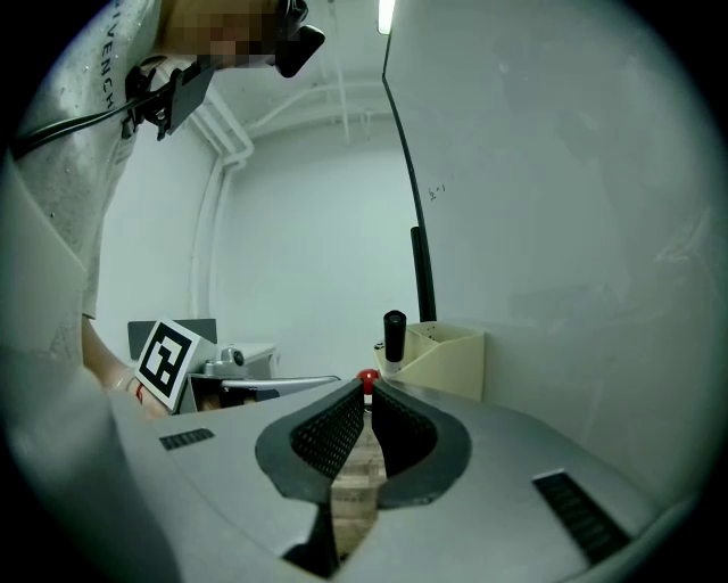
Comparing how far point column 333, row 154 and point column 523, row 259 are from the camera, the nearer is point column 523, row 259.
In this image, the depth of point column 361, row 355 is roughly 1.61m.
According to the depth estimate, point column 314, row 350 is 1.61m from the camera.
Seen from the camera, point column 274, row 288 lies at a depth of 1.64m.
